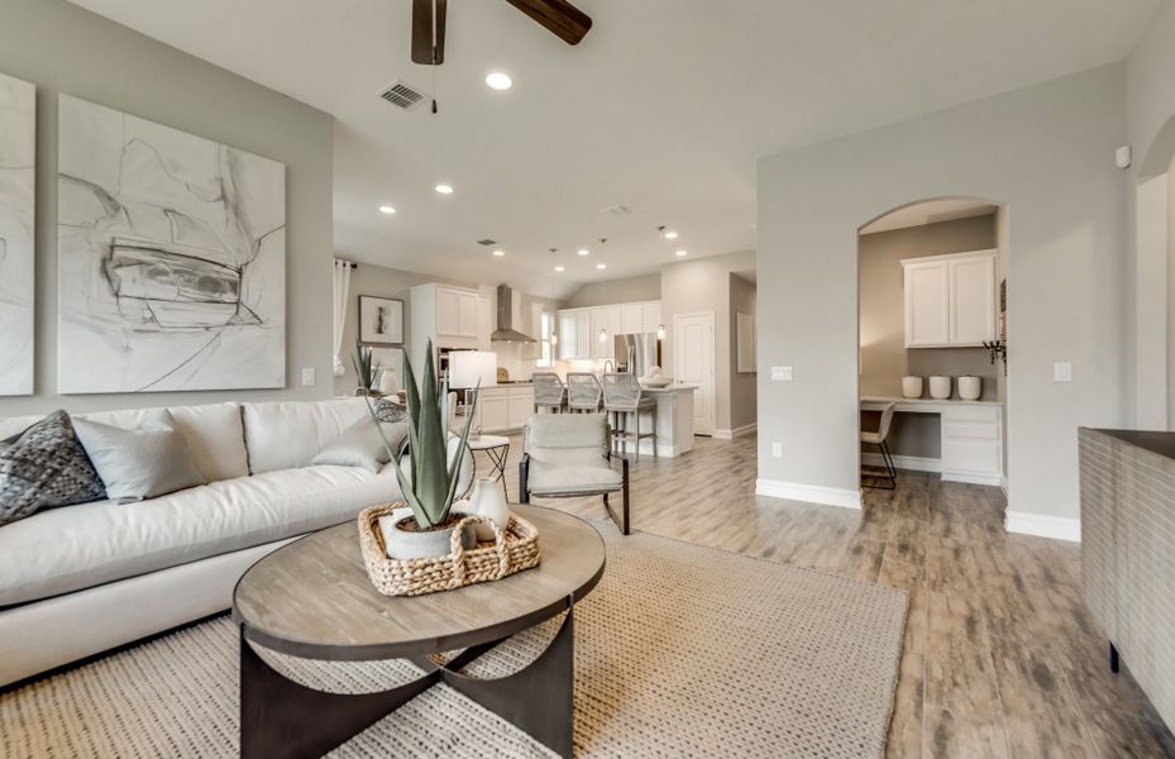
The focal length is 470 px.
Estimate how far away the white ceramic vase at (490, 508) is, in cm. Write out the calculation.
Edges: (477, 479), (494, 537)
Actual size: about 19.2 cm
Size in pixels = sqrt((494 - 477)^2 + (537 - 479)^2) = 60 px
Depth = focal length * actual size / size in pixels = 470 * 19.2 / 60 = 150.4 cm
